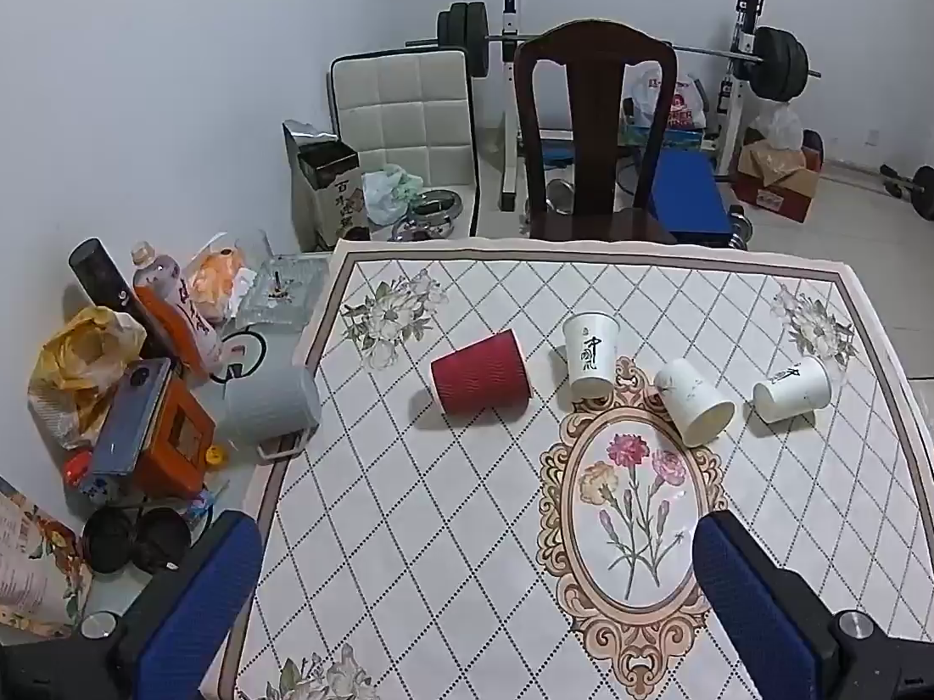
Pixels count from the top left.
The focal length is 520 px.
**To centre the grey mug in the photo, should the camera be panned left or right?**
Left.

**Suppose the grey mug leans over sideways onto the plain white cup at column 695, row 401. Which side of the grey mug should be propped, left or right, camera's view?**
Right.

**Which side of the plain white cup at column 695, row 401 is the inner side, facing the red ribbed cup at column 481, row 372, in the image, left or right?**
Left.

